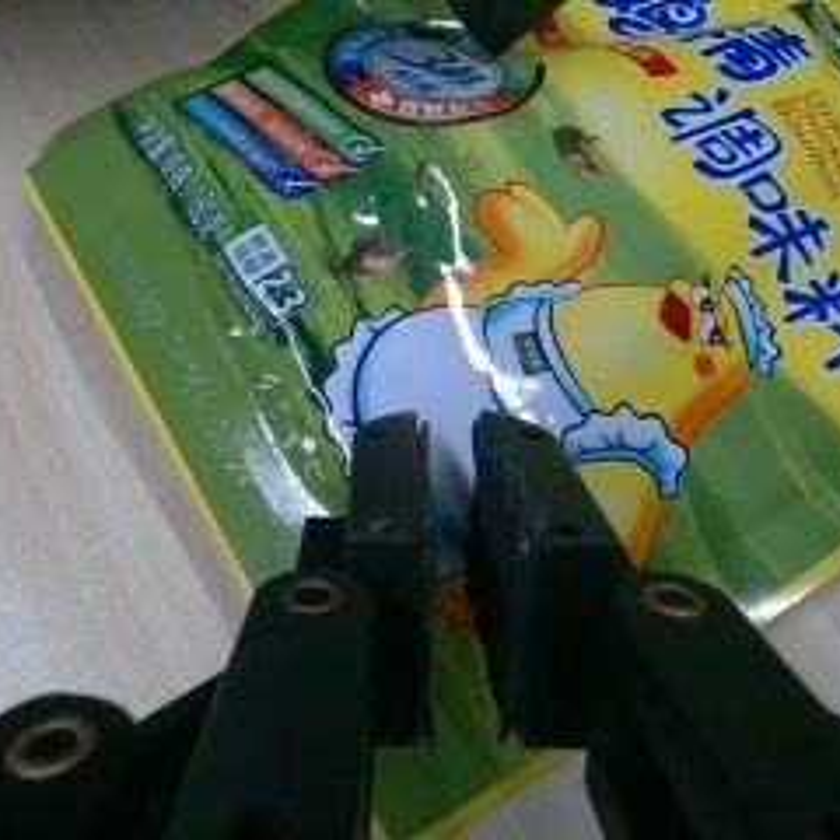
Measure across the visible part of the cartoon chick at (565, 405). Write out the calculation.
Real span ≈ 4.7 cm
Opposite edges: (420, 306), (677, 482)
Span in the image = sqrt((677 - 420)^2 + (482 - 306)^2) = 311 px
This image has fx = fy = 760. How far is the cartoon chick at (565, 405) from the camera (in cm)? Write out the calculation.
Depth = focal length * real span / span in the image = 760 * 4.7 / 311 = 11.5 cm
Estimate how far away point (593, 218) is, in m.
0.13
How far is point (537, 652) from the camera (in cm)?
7.3
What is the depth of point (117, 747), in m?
0.06
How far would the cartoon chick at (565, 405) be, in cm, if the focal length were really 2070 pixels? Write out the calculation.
Depth = focal length * real span / span in the image = 2070 * 4.7 / 311 = 31.3 cm
